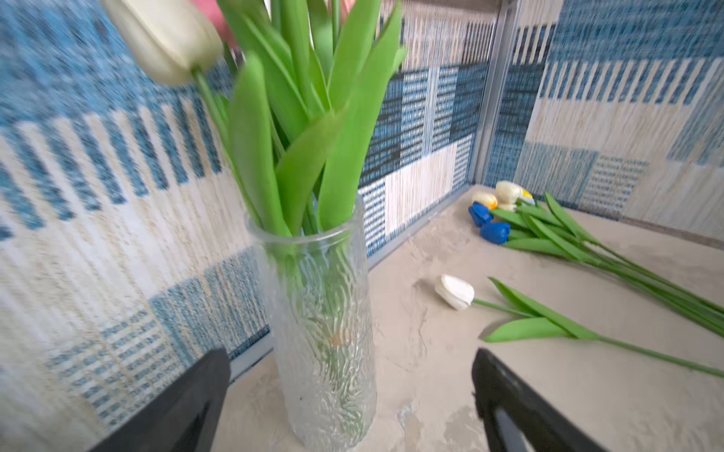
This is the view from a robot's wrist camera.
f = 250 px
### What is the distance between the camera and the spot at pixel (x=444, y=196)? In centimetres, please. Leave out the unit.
60.8

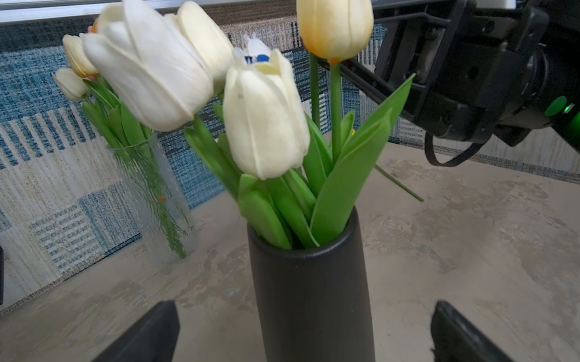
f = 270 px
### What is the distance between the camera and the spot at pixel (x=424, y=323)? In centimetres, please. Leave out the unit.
32.4

